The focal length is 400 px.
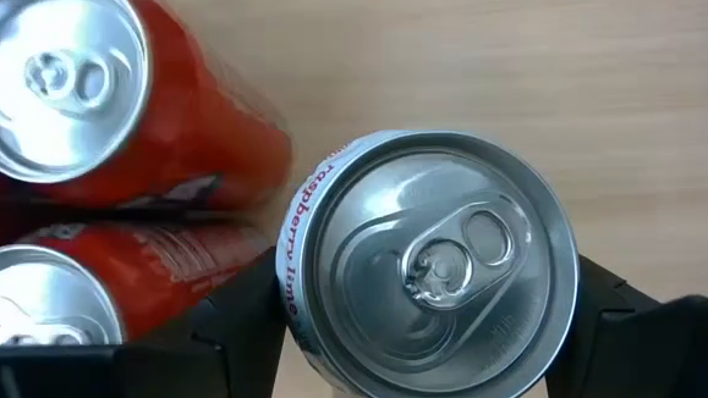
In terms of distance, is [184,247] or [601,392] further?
[184,247]

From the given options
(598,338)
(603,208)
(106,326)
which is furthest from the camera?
(603,208)

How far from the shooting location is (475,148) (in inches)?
3.32

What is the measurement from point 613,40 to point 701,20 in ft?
0.139

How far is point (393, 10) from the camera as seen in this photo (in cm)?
21.7

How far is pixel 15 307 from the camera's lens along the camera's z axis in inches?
3.71

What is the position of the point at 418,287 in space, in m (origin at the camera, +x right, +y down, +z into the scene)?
(0.013, 0.018, 0.081)

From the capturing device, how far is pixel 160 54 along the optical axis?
0.322ft

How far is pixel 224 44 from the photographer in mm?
225

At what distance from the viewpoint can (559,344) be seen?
73mm

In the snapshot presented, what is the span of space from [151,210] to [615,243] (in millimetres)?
211

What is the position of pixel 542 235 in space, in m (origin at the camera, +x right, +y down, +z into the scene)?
(0.038, 0.007, 0.081)

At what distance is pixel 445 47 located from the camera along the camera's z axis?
0.213 m

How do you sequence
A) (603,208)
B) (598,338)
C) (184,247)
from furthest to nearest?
(603,208), (184,247), (598,338)

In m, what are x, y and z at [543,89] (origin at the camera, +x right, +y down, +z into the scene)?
(0.099, -0.057, 0.207)

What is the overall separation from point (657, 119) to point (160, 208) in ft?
0.763

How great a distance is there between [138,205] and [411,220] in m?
0.085

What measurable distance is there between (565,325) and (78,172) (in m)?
0.113

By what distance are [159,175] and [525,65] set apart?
0.186 m

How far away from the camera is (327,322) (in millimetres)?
83

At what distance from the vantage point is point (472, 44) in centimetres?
21.2

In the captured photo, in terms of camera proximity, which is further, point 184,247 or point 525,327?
point 184,247

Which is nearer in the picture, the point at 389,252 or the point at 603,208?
the point at 389,252
